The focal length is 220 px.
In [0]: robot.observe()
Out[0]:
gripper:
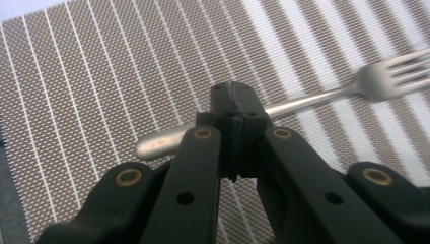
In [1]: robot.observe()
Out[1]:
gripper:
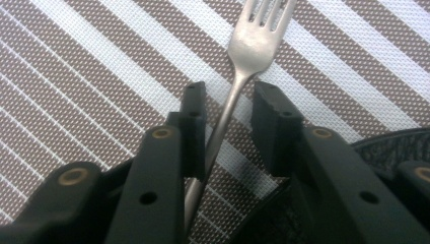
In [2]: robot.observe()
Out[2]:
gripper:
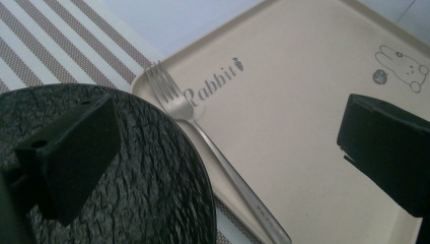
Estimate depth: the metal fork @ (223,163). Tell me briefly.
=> The metal fork @ (223,163) sits about 7.5 inches away.
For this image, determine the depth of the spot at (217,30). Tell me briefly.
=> Around 10.2 inches.
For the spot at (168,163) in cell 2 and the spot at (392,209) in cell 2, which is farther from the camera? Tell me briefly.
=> The spot at (392,209) in cell 2, I'd say.
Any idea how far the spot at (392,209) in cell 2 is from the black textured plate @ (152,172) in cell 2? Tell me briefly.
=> Around 8.6 inches.
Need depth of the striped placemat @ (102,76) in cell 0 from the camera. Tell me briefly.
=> About 4.9 inches.
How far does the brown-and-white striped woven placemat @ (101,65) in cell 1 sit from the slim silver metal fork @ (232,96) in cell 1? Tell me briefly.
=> Roughly 2.6 inches.
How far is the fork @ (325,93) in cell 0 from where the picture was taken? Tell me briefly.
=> Looks like 5.1 inches.
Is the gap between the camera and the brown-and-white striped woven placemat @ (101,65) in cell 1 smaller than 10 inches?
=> Yes
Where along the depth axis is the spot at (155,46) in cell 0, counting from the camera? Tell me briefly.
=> 5.1 inches from the camera.
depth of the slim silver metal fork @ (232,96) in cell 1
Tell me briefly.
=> Around 4.2 inches.
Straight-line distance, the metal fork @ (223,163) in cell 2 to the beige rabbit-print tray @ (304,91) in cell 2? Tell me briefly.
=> Best guess: 5.2 inches.
